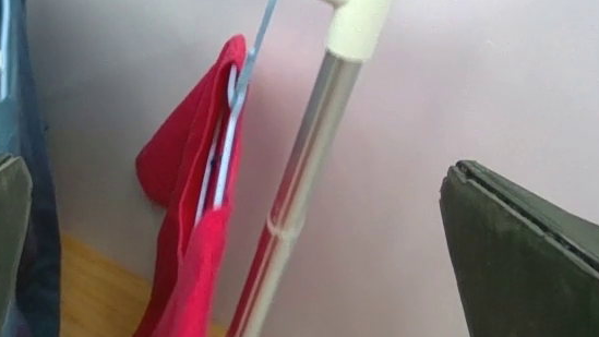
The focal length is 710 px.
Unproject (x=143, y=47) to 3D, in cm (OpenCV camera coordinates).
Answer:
(-15.5, -12.0, 67.8)

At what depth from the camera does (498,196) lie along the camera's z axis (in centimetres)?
12.1

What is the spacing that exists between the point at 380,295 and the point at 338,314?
5.9cm

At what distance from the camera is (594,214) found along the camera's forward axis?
590 mm

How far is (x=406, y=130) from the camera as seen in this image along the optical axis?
0.616 m

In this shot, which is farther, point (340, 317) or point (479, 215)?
point (340, 317)

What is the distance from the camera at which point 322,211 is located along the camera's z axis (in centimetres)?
69.6

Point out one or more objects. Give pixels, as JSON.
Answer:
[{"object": "light-blue hanger", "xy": [241, 82]}, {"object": "t-shirt", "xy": [186, 308]}]

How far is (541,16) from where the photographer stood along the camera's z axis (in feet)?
1.714

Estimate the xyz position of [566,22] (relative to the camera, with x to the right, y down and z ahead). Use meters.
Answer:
(0.192, -0.107, 0.518)

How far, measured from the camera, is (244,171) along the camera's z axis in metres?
0.710

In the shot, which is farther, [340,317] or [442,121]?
[340,317]

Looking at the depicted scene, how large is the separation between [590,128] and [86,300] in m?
0.558

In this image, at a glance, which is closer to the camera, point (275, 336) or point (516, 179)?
point (516, 179)

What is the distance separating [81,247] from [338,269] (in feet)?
1.092

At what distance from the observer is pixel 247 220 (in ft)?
2.430

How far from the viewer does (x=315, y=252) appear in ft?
2.375

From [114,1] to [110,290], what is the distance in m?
0.346
